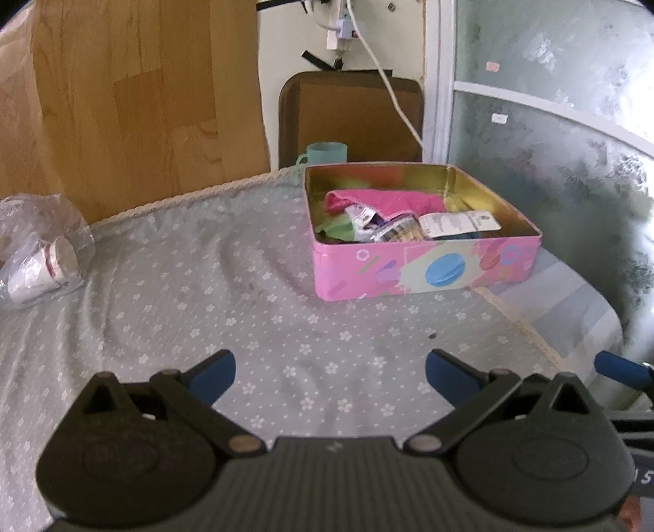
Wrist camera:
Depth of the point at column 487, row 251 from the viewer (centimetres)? The point at column 487, row 251 appears at a camera distance of 33.0 centimetres.
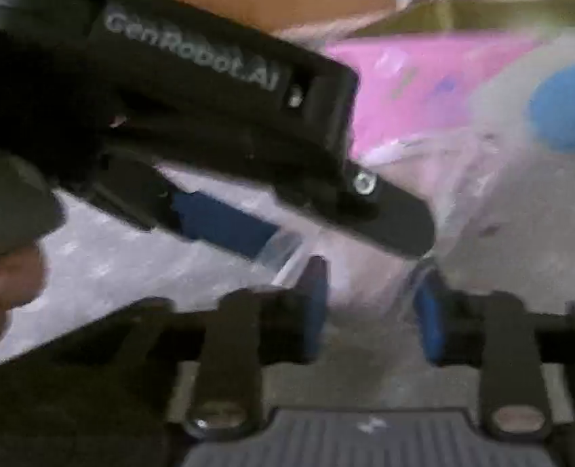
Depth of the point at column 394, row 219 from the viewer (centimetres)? The point at column 394, row 219 appears at a camera distance of 14.1 centimetres.
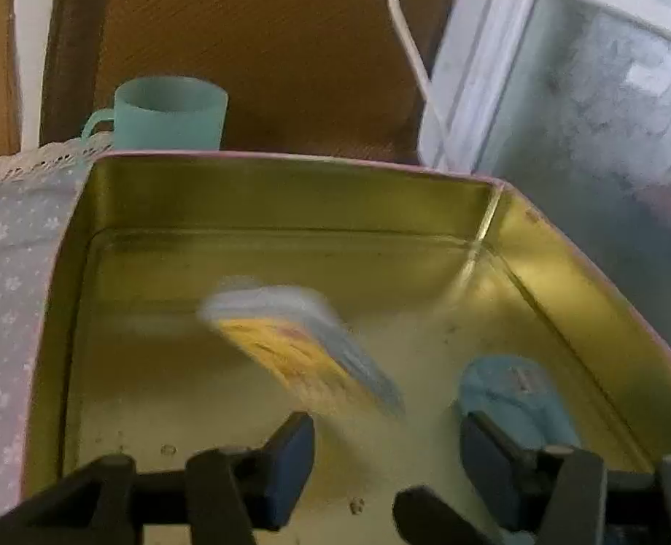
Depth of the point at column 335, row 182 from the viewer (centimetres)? The point at column 335, row 182 appears at a camera distance of 36.6 centimetres.
